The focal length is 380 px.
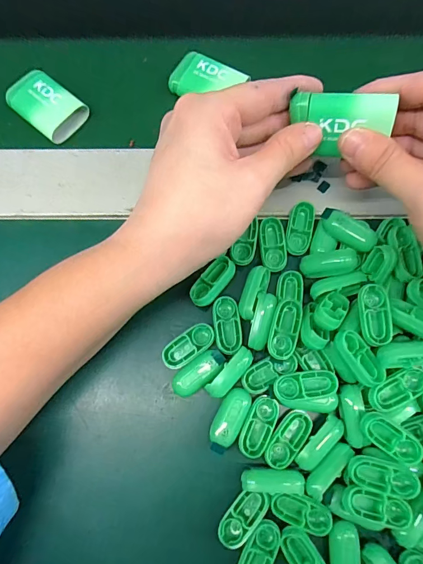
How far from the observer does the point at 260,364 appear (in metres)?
0.224

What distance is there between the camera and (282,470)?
207mm

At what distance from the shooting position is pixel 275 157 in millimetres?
186

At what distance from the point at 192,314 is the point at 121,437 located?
0.083 meters

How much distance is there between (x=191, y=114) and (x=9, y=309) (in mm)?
121

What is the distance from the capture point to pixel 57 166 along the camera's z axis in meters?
0.257

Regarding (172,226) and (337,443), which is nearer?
(172,226)

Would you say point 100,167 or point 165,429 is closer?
point 165,429

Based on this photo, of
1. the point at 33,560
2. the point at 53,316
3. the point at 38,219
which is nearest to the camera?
the point at 53,316

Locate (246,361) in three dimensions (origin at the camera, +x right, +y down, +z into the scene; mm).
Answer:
(20, 45, 219)

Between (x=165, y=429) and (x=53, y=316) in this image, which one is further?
(x=165, y=429)

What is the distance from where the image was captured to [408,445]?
20.3 centimetres

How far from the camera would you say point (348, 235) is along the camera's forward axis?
0.229m

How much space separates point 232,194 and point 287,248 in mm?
80

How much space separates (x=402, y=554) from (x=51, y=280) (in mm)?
228

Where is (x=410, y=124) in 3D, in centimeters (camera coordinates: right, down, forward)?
(10.4, -8.2, 20.0)

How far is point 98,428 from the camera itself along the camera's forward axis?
0.223 m

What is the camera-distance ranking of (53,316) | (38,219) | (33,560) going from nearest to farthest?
(53,316), (33,560), (38,219)

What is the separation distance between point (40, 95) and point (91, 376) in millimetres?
193

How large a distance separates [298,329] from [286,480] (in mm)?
82

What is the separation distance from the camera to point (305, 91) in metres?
0.198

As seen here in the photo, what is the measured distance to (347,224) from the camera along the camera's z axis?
228 mm

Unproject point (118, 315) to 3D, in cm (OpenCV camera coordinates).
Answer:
(-4.3, 1.6, 17.9)
